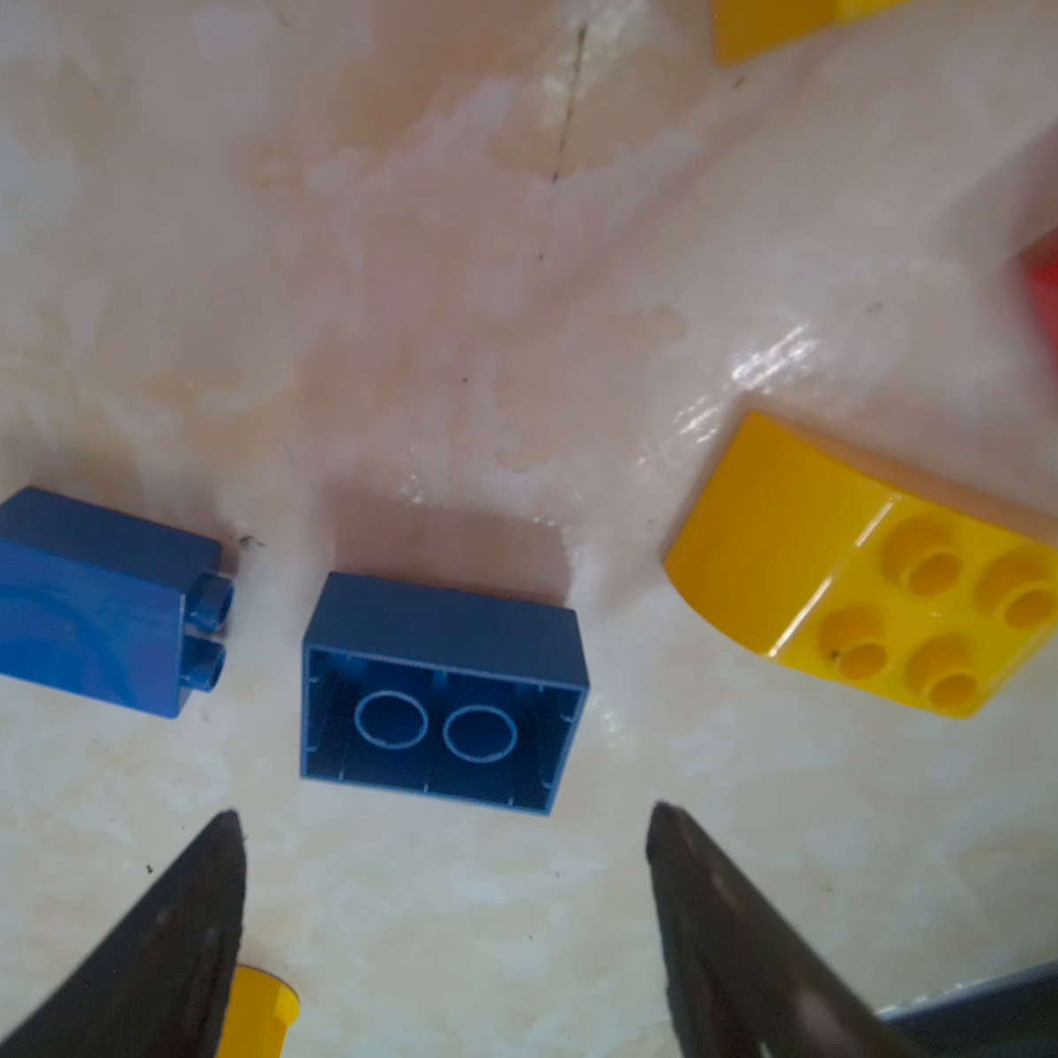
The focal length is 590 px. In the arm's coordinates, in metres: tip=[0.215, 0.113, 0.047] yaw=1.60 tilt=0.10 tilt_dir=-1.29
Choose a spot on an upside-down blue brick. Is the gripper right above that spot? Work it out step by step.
Upside-down blue brick: at (443, 690)
Spot straight below the gripper: (449, 741)
Error right in the picture ≈ -0.002 m
Error up in the picture ≈ 0.005 m
Picture right, in the arm's axes = (cos(yaw), sin(yaw)) = (cos(1.60), sin(1.60)) = (-0.029, 1.000)
Picture up, in the arm's axes = (-sin(yaw), cos(yaw)) = (-1.000, -0.029)
Move = error right × picture right + error up × picture up = -0.002 × (-0.029, 1.000) + 0.005 × (-1.000, -0.029) = (-0.005, -0.002) m
New position = tip + move = (0.215, 0.113) + (-0.005, -0.002) = (0.210, 0.111) m
Length of the move = √((-0.005)² + (-0.002)²) = 0.005 m
Lined up (within 0.02 m)? 0.005 < 0.02, so yes
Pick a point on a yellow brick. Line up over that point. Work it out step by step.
Yellow brick: at (874, 567)
Spot straight below the gripper: (449, 741)
Error right in the picture ≈ 0.064 m
Error up in the picture ≈ 0.039 m
Picture right, in the arm's axes = (cos(yaw), sin(yaw)) = (cos(1.60), sin(1.60)) = (-0.029, 1.000)
Picture up, in the arm's axes = (-sin(yaw), cos(yaw)) = (-1.000, -0.029)
Move = error right × picture right + error up × picture up = 0.064 × (-0.029, 1.000) + 0.039 × (-1.000, -0.029) = (-0.041, 0.063) m
New position = tip + move = (0.215, 0.113) + (-0.041, 0.063) = (0.174, 0.176) m
Length of the move = √((-0.041)² + 0.063²) = 0.075 m
Lined up already (within 0.02 m)? 0.075 ≥ 0.02, so no
